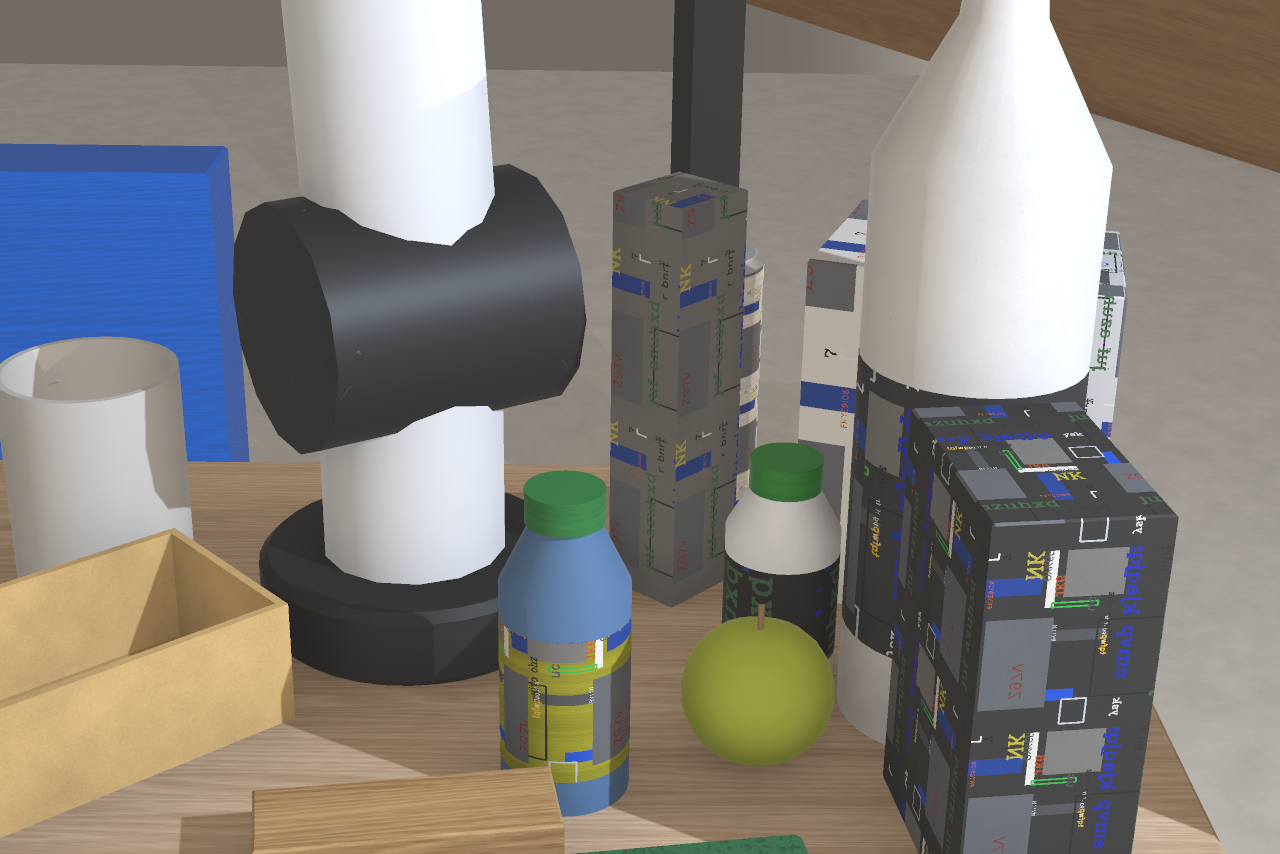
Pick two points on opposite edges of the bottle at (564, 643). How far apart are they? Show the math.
Actual size ≈ 4.9 cm
Endpoints: (498, 643), (630, 643)
Size in pixels = 630 - 498 = 132 px
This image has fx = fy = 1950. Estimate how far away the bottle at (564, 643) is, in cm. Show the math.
Depth = focal length × actual size / size in pixels = 1950 × 4.9 / 132 = 72.4 cm
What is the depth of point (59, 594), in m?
0.802
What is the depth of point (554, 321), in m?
0.801
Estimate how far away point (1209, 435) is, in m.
3.091
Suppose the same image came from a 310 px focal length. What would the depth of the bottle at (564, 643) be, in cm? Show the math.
Depth = focal length × actual size / size in pixels = 310 × 4.9 / 132 = 11.5 cm
